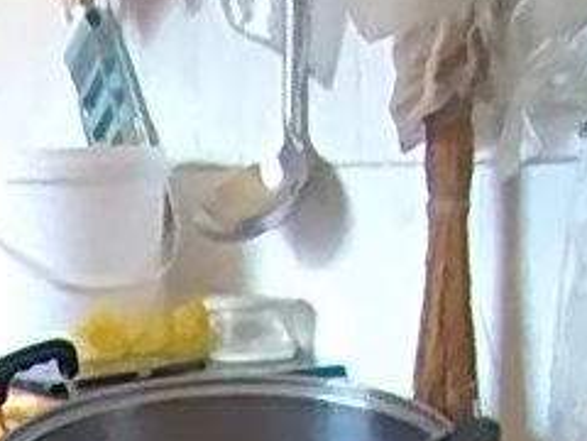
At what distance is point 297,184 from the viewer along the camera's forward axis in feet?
4.350

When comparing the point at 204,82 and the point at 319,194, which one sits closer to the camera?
the point at 319,194

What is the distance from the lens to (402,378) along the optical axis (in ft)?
4.170

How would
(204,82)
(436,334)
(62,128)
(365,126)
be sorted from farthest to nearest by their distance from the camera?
(62,128) → (204,82) → (365,126) → (436,334)

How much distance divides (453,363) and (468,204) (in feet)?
0.400

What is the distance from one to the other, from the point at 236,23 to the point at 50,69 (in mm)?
460

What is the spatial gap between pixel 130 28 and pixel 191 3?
0.151 metres

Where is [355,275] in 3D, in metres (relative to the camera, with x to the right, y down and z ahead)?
(0.056, 0.050, 1.322)

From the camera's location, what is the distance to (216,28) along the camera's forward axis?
1.519 metres

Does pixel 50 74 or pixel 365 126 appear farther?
pixel 50 74

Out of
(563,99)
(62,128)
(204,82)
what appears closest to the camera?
(563,99)

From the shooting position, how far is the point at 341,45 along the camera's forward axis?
132.7 centimetres

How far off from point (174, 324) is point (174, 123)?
278 mm

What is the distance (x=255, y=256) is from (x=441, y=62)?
0.461 meters

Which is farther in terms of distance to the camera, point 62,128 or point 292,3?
point 62,128

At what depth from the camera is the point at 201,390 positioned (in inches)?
45.65

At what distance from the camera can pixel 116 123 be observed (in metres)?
1.719

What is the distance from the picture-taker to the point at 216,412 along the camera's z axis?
1.133 metres

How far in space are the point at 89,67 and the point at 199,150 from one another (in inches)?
11.66

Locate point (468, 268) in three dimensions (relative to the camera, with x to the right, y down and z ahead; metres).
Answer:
(0.134, 0.037, 1.131)

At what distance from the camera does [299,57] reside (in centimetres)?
137.2

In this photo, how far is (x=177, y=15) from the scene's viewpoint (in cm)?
160.0

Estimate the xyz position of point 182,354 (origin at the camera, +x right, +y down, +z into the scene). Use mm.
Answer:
(-104, 125, 1351)
